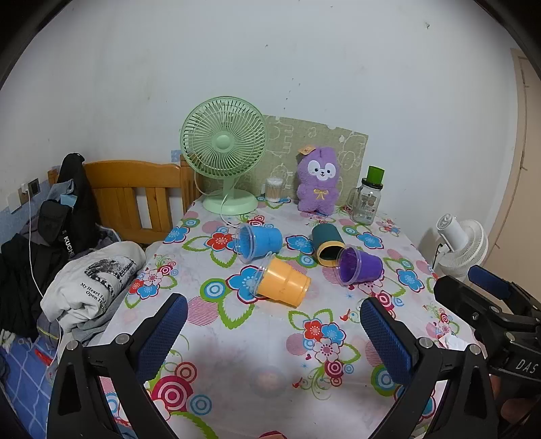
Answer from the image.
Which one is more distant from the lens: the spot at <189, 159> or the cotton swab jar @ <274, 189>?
cotton swab jar @ <274, 189>
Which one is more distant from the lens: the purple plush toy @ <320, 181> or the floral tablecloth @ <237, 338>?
purple plush toy
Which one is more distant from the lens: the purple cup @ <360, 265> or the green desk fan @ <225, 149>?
green desk fan
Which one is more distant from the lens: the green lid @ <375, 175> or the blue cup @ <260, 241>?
green lid
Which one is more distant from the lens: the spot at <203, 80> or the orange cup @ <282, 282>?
spot at <203, 80>
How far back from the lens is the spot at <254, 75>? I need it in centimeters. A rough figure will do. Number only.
52
